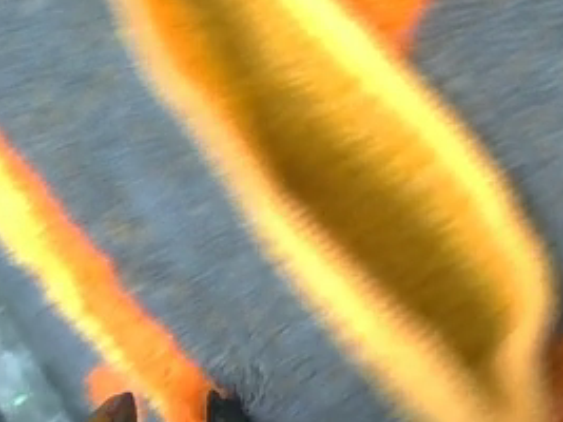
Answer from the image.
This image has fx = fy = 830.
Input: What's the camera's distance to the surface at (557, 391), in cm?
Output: 9.3
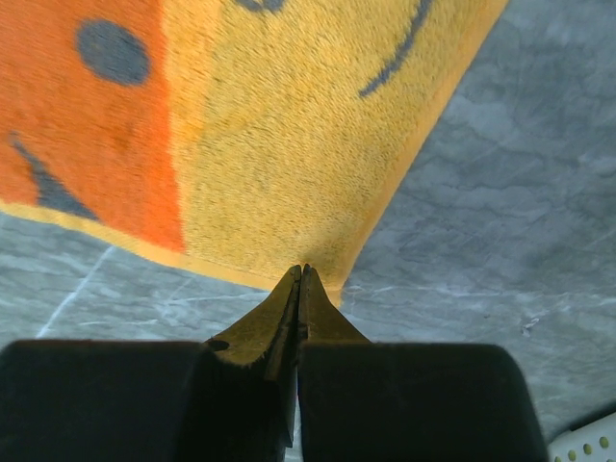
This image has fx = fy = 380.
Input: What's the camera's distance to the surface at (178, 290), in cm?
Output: 17.6
